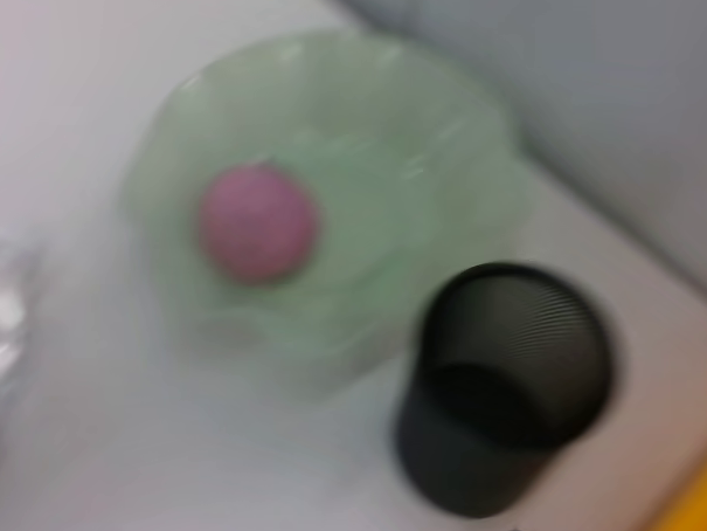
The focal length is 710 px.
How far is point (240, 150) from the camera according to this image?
424mm

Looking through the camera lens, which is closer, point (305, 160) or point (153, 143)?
point (153, 143)

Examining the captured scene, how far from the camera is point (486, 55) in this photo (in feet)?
1.544

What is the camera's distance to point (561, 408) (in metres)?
0.332

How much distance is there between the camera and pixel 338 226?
1.398 ft

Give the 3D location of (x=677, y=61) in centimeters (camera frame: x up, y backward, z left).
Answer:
(10.5, -36.7, -16.6)

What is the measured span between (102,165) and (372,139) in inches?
6.73

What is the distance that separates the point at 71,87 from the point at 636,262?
382 millimetres

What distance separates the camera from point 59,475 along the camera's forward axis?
34.8 centimetres

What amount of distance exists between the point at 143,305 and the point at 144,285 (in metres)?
0.013

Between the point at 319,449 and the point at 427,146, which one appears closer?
the point at 319,449

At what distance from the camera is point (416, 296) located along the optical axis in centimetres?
40.4

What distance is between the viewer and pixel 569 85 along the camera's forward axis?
43.1 cm

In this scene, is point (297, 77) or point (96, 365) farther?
point (297, 77)

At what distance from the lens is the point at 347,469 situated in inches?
13.89

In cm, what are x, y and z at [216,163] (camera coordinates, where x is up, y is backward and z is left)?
(5.9, -41.1, 7.9)

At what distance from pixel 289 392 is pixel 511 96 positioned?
248 mm

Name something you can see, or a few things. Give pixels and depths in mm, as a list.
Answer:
- pen holder (505, 383): 359 mm
- plate (442, 138): 435 mm
